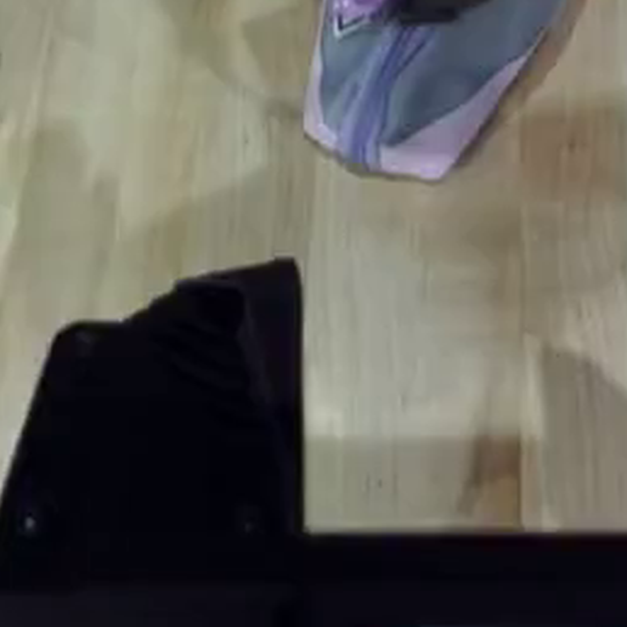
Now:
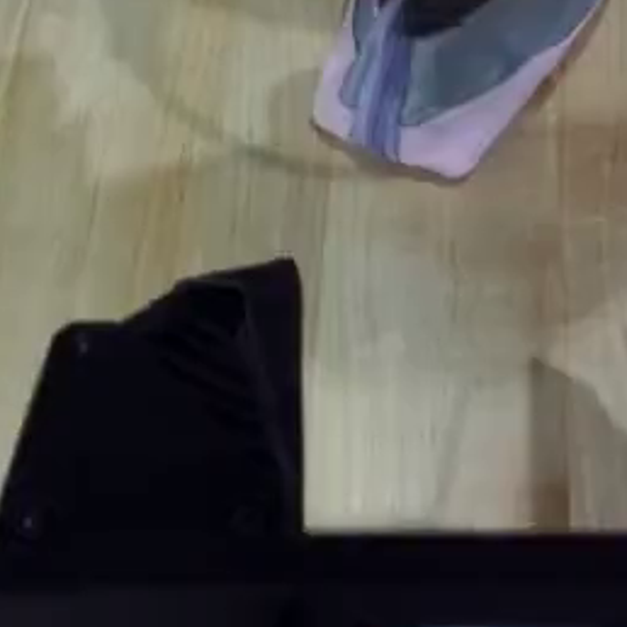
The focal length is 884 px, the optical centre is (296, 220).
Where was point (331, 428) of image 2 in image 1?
[316, 398]
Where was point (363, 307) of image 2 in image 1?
[343, 292]
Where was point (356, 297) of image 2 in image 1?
[337, 284]
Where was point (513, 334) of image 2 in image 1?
[476, 311]
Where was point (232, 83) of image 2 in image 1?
[228, 96]
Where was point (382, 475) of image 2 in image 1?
[360, 436]
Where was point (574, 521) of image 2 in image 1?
[525, 472]
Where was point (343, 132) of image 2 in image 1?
[324, 137]
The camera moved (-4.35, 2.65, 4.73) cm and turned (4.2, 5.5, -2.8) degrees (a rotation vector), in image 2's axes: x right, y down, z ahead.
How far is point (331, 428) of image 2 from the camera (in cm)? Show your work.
In image 1: (316, 398)
Lens distortion: small
Corrected for the turn = (316, 398) rotated by (-4.2, -5.5, 2.8) degrees = (220, 466)
Parallax in x = 220 - 331 = -111 px
Pixels from centre = 220 - 296 = -76 px
Depth = (focal length * move right - pixels from centre * move ahead) / parallax = (884 * (-4.35) - (-76) * 4.73) / (-111) = (-3845.4 - (-359.48)) / (-111) = -3485.92 / (-111) = 31.4 cm
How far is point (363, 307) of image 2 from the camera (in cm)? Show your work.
In image 1: (343, 292)
Lens distortion: small
Corrected for the turn = (343, 292) rotated by (-4.2, -5.5, 2.8) degrees = (253, 358)
Parallax in x = 253 - 363 = -110 px
Pixels from centre = 253 - 296 = -43 px
Depth = (focal length * move right - pixels from centre * move ahead) / parallax = (884 * (-4.35) - (-43) * 4.73) / (-110) = (-3845.4 - (-203.39)) / (-110) = -3642.01 / (-110) = 33.1 cm
